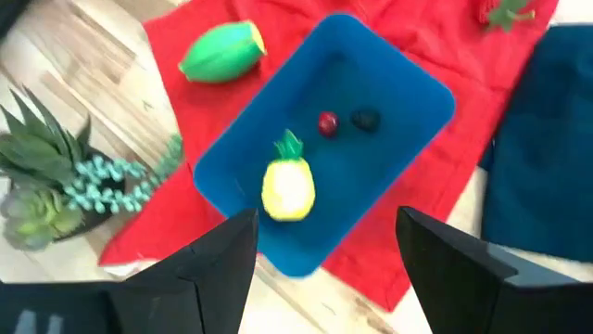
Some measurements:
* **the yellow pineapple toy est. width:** 1.7 inches
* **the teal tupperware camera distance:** 10.4 inches
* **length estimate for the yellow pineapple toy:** 3.2 inches
